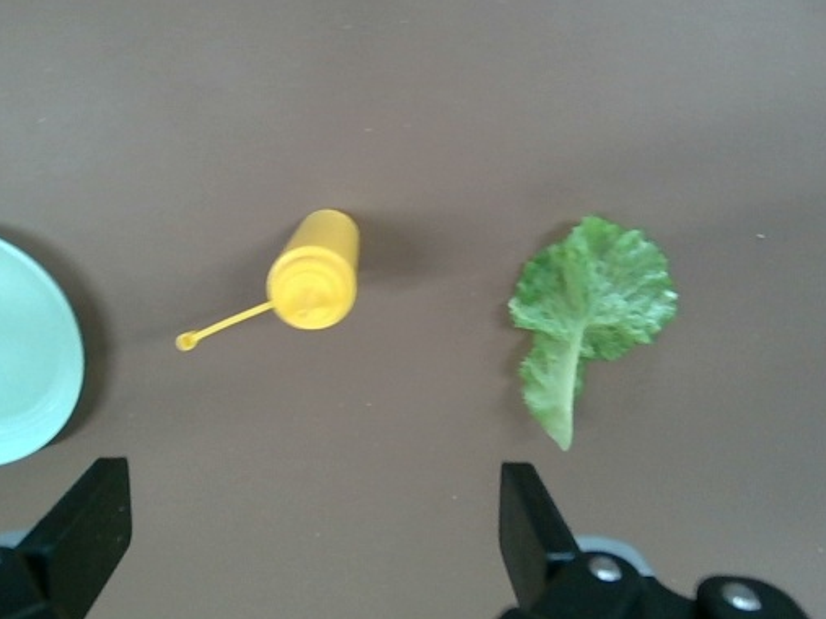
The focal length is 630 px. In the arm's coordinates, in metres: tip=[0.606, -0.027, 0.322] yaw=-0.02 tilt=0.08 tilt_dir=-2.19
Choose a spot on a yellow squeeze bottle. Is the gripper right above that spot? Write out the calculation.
Yellow squeeze bottle: at (313, 284)
Where the gripper would land: (356, 293)
Error right in the image ≈ -0.022 m
Error up in the image ≈ 0.009 m
Image right, in the arm's axes = (cos(yaw), sin(yaw)) = (cos(-0.02), sin(-0.02)) = (1.000, -0.020)
Image up, in the arm's axes = (-sin(yaw), cos(yaw)) = (0.020, 1.000)
Move = error right * image right + error up * image up = -0.022 * (1.000, -0.020) + 0.009 * (0.020, 1.000) = (-0.022, 0.009) m
Target = tip + move = (0.606, -0.027) + (-0.022, 0.009) = (0.584, -0.018) m
Distance to move = sqrt((-0.022)^2 + 0.009^2) = 0.024 m
Lined up (within 0.02 m)? 0.024 >= 0.02, so no
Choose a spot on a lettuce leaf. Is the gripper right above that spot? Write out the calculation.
Lettuce leaf: at (595, 297)
Where the gripper would land: (356, 293)
Error right in the image ≈ 0.171 m
Error up in the image ≈ -0.035 m
Image right, in the arm's axes = (cos(yaw), sin(yaw)) = (cos(-0.02), sin(-0.02)) = (1.000, -0.020)
Image up, in the arm's axes = (-sin(yaw), cos(yaw)) = (0.020, 1.000)
Move = error right * image right + error up * image up = 0.171 * (1.000, -0.020) + (-0.035) * (0.020, 1.000) = (0.170, -0.038) m
Target = tip + move = (0.606, -0.027) + (0.170, -0.038) = (0.776, -0.065) m
Distance to move = sqrt(0.170^2 + (-0.038)^2) = 0.174 m
Lined up (within 0.02 m)? 0.174 >= 0.02, so no
